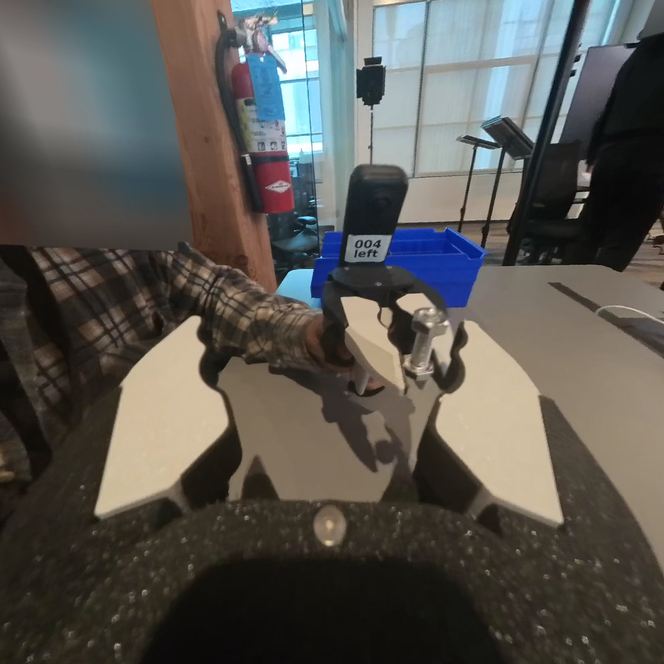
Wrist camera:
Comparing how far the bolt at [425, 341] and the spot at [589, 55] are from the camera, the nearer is the bolt at [425, 341].
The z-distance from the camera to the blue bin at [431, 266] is 46.0 centimetres.
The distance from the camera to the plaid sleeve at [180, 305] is 39.5 centimetres.
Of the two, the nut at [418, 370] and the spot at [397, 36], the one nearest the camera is the nut at [418, 370].
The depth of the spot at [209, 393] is 8.0 centimetres.
